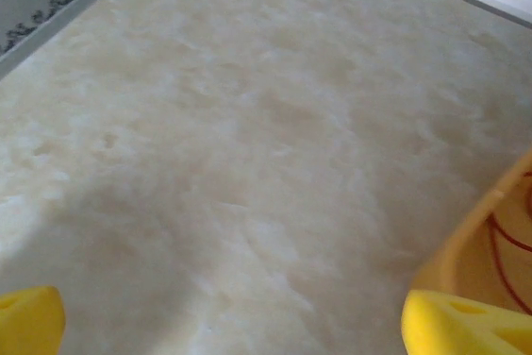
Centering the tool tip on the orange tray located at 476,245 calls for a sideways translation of 7.2 in to the right.
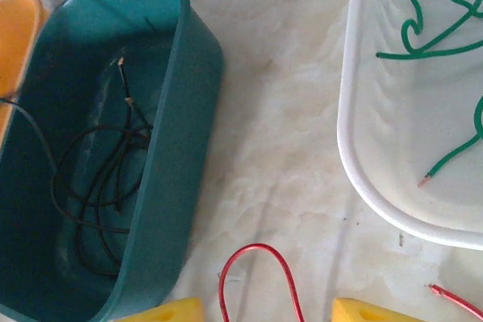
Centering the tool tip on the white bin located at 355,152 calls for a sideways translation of 1.5 in to the right.
